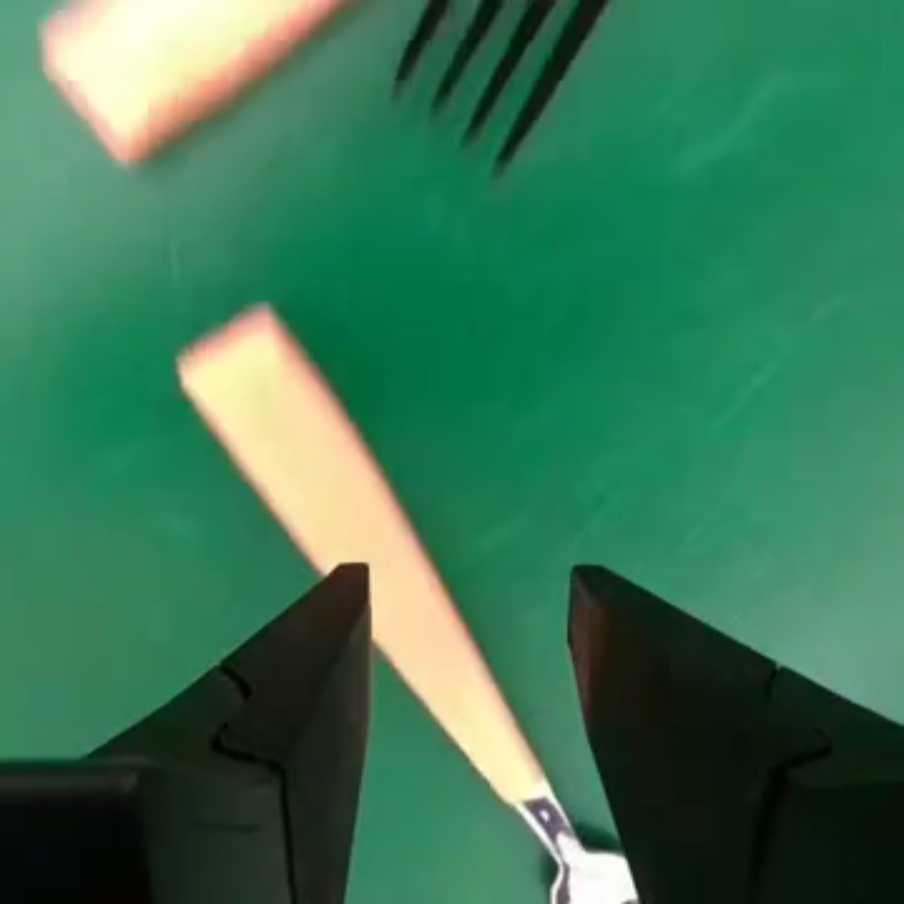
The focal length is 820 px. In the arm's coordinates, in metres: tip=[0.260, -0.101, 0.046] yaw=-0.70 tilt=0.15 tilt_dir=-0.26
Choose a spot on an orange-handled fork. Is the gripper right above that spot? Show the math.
Orange-handled fork: at (342, 538)
Going straight down, the gripper lands at: (415, 482)
Offset right in the image ~ -0.015 m
Offset up in the image ~ -0.010 m
Image right, in the arm's axes = (cos(yaw), sin(yaw)) = (cos(-0.70), sin(-0.70)) = (0.765, -0.644)
Image up, in the arm's axes = (-sin(yaw), cos(yaw)) = (0.644, 0.765)
Move = offset right * image right + offset up * image up = -0.015 * (0.765, -0.644) + (-0.010) * (0.644, 0.765) = (-0.018, 0.002) m
New position = tip + move = (0.260, -0.101) + (-0.018, 0.002) = (0.242, -0.099) m
Length of the move = sqrt((-0.018)**2 + 0.002**2) = 0.018 m
Lined up (within 0.02 m)? 0.018 < 0.02, so yes
